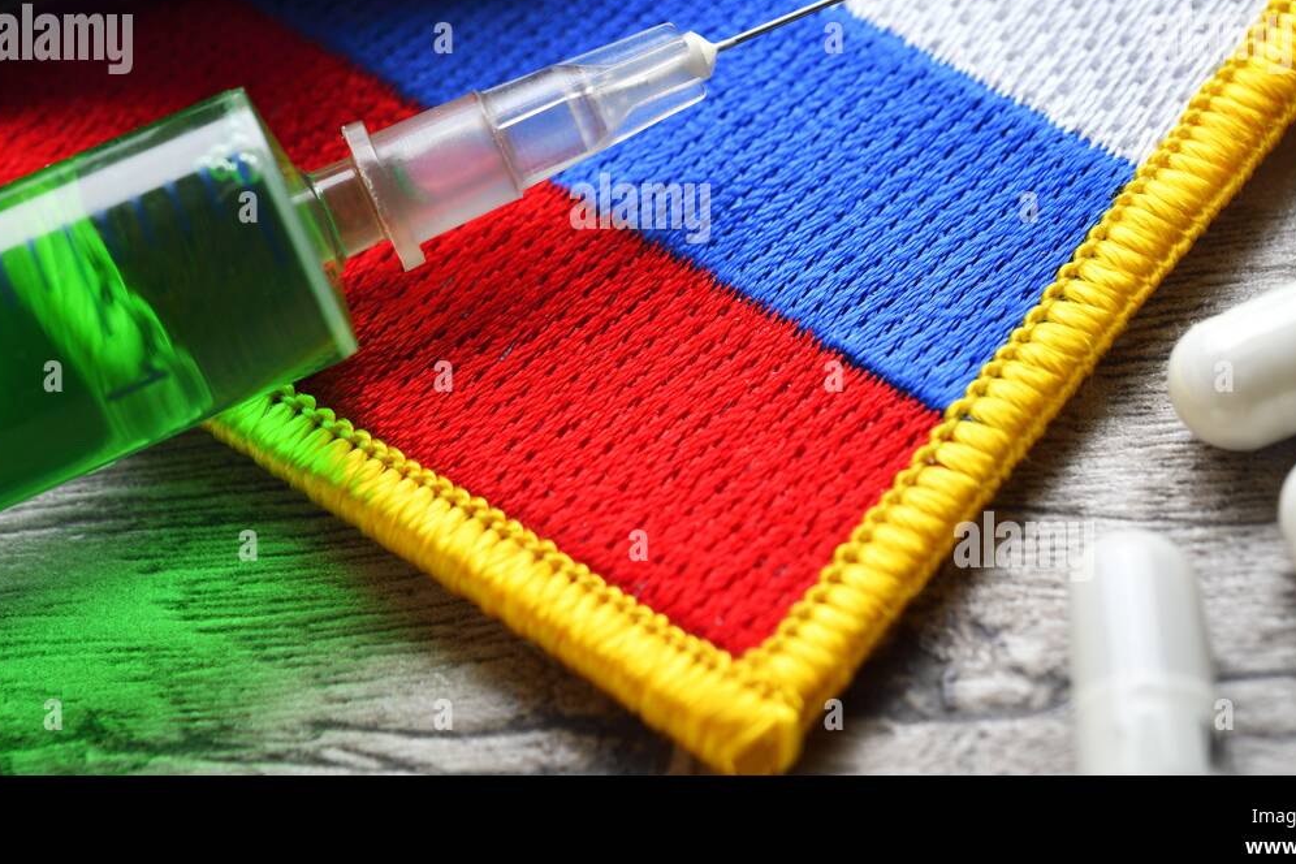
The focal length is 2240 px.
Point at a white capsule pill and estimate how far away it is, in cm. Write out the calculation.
Location: (1140, 660)
Edges: (1130, 531), (1148, 773)
Size in the image = sqrt((1148 - 1130)**2 + (773 - 531)**2) = 243 px
Physical size ~ 1.4 cm
Distance = focal length * physical size / size in the image = 2240 * 1.4 / 243 = 12.9 cm
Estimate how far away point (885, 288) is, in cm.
14.4
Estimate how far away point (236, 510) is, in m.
0.145
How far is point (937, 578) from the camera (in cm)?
13.7
